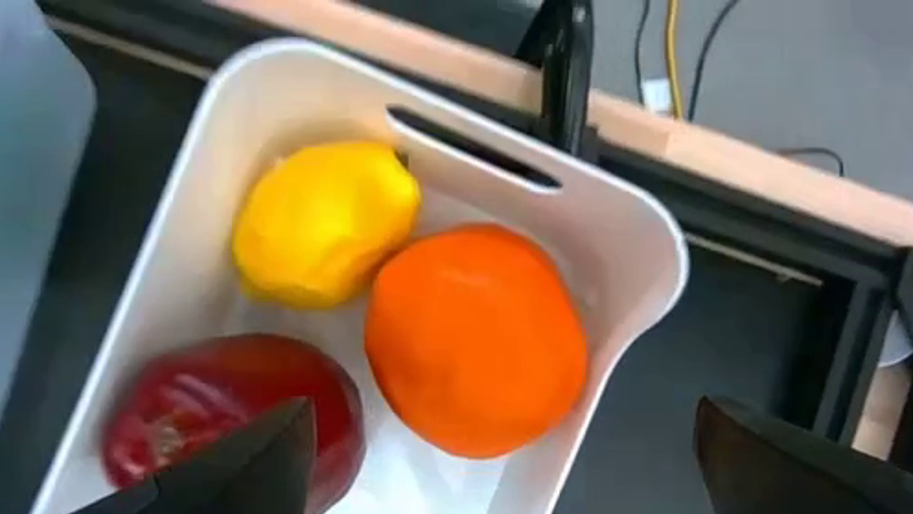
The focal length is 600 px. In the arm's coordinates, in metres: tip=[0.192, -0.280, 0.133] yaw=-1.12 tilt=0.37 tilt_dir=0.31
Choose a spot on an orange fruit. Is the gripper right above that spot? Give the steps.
Orange fruit: at (477, 341)
Going straight down, the gripper lands at: (486, 394)
Gap right in the picture ~ -0.003 m
Gap up in the picture ~ 0.016 m
Picture right, in the arm's axes = (cos(yaw), sin(yaw)) = (cos(-1.12), sin(-1.12)) = (0.436, -0.900)
Picture up, in the arm's axes = (-sin(yaw), cos(yaw)) = (0.900, 0.436)
Move = gap right * picture right + gap up * picture up = -0.003 * (0.436, -0.900) + 0.016 * (0.900, 0.436) = (0.013, 0.010) m
Goal = tip + move = (0.192, -0.280) + (0.013, 0.010) = (0.205, -0.270) m
Distance to move = sqrt(0.013**2 + 0.010**2) = 0.016 m
Lined up (within 0.02 m)? 0.016 < 0.02, so yes
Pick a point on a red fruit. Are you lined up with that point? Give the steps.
Red fruit: at (247, 378)
Going straight down, the gripper lands at: (486, 394)
Gap right in the picture ~ -0.066 m
Gap up in the picture ~ 0.006 m
Picture right, in the arm's axes = (cos(yaw), sin(yaw)) = (cos(-1.12), sin(-1.12)) = (0.436, -0.900)
Picture up, in the arm's axes = (-sin(yaw), cos(yaw)) = (0.900, 0.436)
Move = gap right * picture right + gap up * picture up = -0.066 * (0.436, -0.900) + 0.006 * (0.900, 0.436) = (-0.023, 0.062) m
Goal = tip + move = (0.192, -0.280) + (-0.023, 0.062) = (0.169, -0.218) m
Distance to move = sqrt((-0.023)**2 + 0.062**2) = 0.066 m
Lined up (within 0.02 m)? 0.066 >= 0.02, so no
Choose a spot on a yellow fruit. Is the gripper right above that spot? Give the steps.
Yellow fruit: at (324, 221)
Going straight down, the gripper lands at: (486, 394)
Gap right in the picture ~ -0.050 m
Gap up in the picture ~ 0.053 m
Picture right, in the arm's axes = (cos(yaw), sin(yaw)) = (cos(-1.12), sin(-1.12)) = (0.436, -0.900)
Picture up, in the arm's axes = (-sin(yaw), cos(yaw)) = (0.900, 0.436)
Move = gap right * picture right + gap up * picture up = -0.050 * (0.436, -0.900) + 0.053 * (0.900, 0.436) = (0.026, 0.068) m
Goal = tip + move = (0.192, -0.280) + (0.026, 0.068) = (0.218, -0.212) m
Distance to move = sqrt(0.026**2 + 0.068**2) = 0.073 m
Lined up (within 0.02 m)? 0.073 >= 0.02, so no
